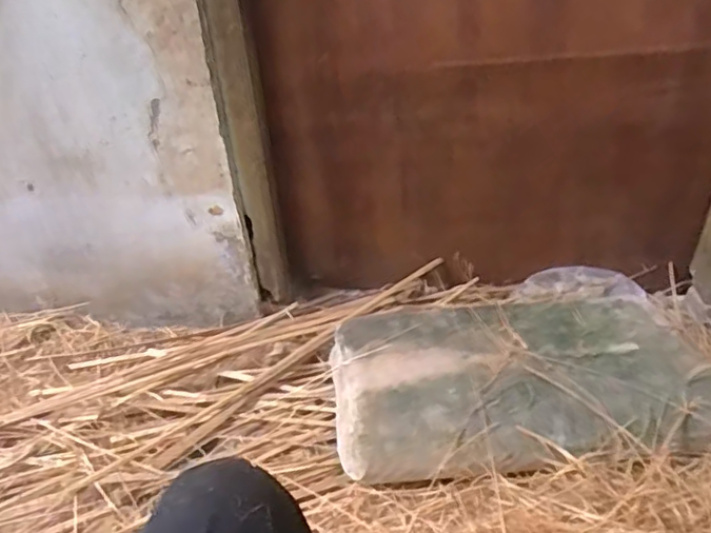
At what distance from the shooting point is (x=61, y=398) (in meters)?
1.11

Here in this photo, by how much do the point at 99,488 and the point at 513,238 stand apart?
0.89 metres

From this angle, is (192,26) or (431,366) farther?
(431,366)

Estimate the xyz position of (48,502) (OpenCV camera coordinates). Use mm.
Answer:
(-492, 380, 965)

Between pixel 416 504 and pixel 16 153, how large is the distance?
93.9 centimetres

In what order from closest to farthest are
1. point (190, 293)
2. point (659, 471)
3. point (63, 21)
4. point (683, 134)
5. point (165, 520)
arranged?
1. point (165, 520)
2. point (659, 471)
3. point (63, 21)
4. point (683, 134)
5. point (190, 293)

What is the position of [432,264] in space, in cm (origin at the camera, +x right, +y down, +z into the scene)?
(15.6, -0.3, 128.9)

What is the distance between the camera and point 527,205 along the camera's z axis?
4.072 ft

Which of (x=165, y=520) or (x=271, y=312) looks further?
(x=271, y=312)

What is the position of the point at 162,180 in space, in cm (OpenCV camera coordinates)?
(-34.6, -15.4, 109.2)

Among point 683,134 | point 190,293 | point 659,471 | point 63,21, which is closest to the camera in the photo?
point 659,471

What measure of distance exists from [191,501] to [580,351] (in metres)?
0.78

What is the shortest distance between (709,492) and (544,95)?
0.66 m

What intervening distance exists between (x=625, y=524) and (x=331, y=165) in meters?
0.79

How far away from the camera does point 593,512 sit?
2.786 feet

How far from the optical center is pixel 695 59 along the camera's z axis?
101.6 cm

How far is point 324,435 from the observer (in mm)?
1058

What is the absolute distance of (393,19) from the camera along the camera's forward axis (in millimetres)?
1073

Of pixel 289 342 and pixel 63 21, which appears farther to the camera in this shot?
pixel 289 342

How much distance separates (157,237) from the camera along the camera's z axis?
1.19 metres

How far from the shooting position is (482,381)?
1.01 meters

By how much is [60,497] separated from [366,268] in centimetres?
74.6

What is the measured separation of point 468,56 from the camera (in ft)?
3.46
